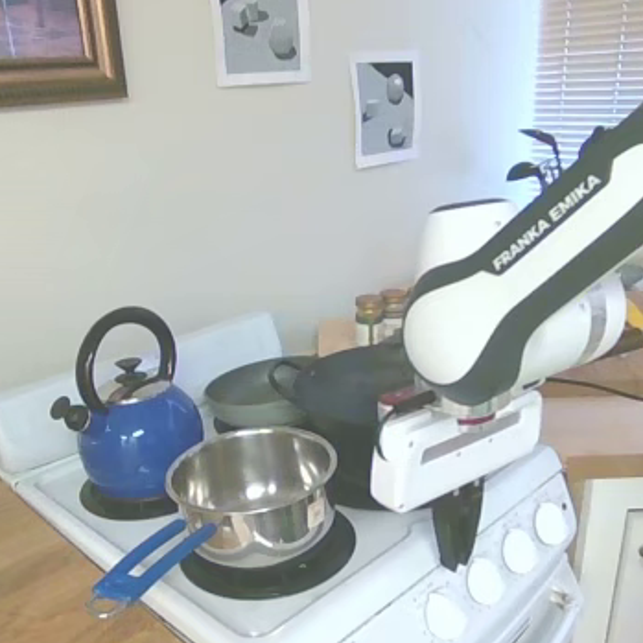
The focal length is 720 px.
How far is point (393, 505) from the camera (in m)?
0.619
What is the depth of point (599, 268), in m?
0.410
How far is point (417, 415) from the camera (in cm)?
62.5
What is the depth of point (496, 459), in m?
0.684
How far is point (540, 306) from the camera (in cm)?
43.8
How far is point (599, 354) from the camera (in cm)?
54.3
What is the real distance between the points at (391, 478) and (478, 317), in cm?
19.5
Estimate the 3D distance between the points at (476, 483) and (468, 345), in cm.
25.3
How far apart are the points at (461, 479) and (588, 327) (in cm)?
20.2
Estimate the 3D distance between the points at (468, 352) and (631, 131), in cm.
15.9
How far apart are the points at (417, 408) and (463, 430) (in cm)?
5.1
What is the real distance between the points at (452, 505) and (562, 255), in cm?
31.5
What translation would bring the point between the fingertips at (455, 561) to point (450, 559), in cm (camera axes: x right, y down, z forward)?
-0.8, -0.4, -0.9
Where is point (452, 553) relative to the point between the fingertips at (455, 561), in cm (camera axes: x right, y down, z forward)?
-0.7, -1.1, -1.6
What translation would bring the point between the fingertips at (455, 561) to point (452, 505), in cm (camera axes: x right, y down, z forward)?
-1.4, -6.2, -4.3
